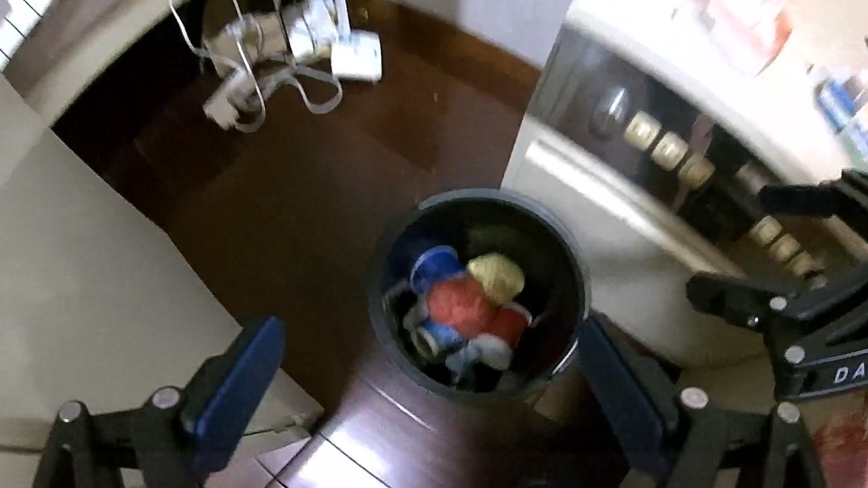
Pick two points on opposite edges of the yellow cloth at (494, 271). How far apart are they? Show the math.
Actual span ≈ 8.0 cm
Edges: (480, 255), (516, 296)
Span in pixels = √((516 - 480)² + (296 - 255)²) = 55 px
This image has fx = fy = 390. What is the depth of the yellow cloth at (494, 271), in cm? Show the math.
Depth = focal length × actual span / span in pixels = 390 × 8.0 / 55 = 56.7 cm
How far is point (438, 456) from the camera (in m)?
0.523
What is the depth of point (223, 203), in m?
0.713
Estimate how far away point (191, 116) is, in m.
0.813
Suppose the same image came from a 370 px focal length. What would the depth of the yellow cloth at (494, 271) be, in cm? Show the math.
Depth = focal length × actual span / span in pixels = 370 × 8.0 / 55 = 53.8 cm
